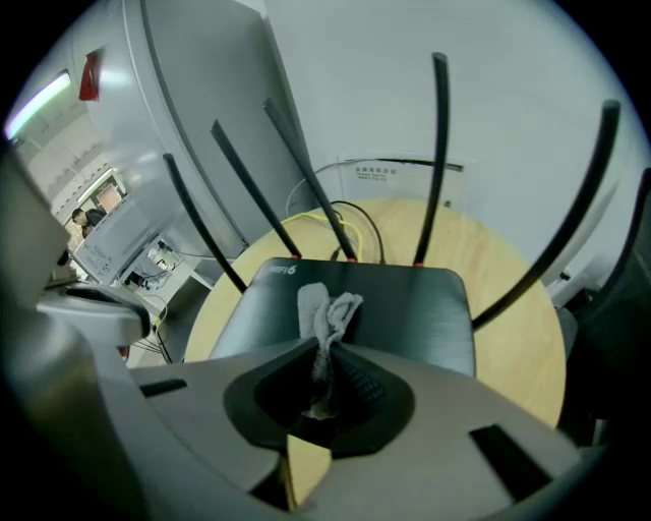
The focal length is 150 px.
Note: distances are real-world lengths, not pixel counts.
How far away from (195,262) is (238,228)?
1.127 feet

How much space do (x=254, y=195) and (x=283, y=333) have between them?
149 mm

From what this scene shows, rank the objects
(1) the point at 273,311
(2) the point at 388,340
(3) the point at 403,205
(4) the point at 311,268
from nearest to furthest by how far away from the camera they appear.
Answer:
1. (2) the point at 388,340
2. (1) the point at 273,311
3. (4) the point at 311,268
4. (3) the point at 403,205

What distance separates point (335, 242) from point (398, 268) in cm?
14.1

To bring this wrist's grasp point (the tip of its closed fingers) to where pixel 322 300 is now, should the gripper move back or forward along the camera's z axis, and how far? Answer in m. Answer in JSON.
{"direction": "forward", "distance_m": 0.020}

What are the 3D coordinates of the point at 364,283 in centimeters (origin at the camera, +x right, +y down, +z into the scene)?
(4.1, 2.7, 15.4)

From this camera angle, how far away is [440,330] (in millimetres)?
104

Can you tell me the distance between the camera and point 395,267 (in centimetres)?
15.9

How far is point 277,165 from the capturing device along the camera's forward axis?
0.499 meters

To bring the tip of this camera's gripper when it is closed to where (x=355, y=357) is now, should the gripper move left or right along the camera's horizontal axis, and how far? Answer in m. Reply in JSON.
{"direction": "right", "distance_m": 0.025}

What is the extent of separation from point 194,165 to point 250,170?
180mm

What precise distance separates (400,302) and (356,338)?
0.052 meters

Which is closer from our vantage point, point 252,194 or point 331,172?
point 252,194

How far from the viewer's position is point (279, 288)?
0.576 feet

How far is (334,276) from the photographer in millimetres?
169

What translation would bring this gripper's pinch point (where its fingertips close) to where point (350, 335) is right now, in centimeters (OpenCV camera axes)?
(2.9, 1.4, 1.6)

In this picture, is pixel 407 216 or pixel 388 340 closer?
pixel 388 340

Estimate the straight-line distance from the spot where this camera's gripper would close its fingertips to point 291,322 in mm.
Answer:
46

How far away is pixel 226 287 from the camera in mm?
260

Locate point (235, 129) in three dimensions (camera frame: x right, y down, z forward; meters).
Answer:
(-0.237, -0.340, 0.302)

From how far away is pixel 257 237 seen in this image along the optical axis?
1.452ft

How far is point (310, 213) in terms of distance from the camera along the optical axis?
0.363 metres

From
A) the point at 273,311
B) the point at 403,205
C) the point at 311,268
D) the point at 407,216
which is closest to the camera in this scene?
the point at 273,311

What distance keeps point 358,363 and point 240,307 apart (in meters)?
0.152

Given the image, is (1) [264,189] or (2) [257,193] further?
(1) [264,189]

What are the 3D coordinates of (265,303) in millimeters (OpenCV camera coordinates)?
(-67, 52, 164)

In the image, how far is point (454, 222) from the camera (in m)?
0.250
